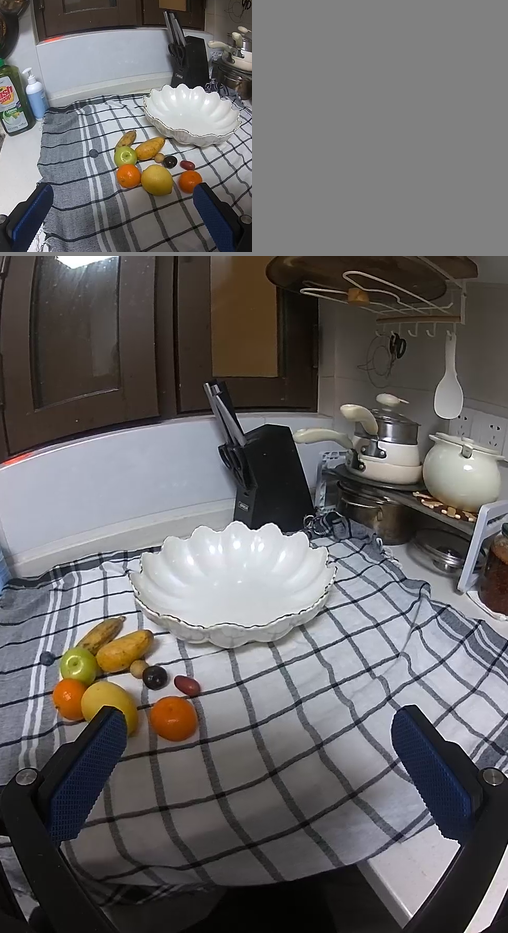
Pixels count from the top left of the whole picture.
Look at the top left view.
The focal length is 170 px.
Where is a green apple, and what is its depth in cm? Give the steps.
Location: (125, 156)
Edges: (113, 158), (136, 154)
Size in the image = √((136 − 113)² + (158 − 154)²) = 23 px
Actual size ≈ 4.7 cm
Depth = focal length × actual size ÷ size in the image = 170 × 4.7 ÷ 23 = 34.7 cm
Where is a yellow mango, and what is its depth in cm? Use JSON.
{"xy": [150, 147], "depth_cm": 35.9}
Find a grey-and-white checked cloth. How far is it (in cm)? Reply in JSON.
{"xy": [125, 238], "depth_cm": 24.6}
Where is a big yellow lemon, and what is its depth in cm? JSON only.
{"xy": [157, 180], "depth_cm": 28.4}
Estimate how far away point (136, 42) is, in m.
0.567
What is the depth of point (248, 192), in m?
0.280
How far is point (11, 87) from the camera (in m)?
0.401
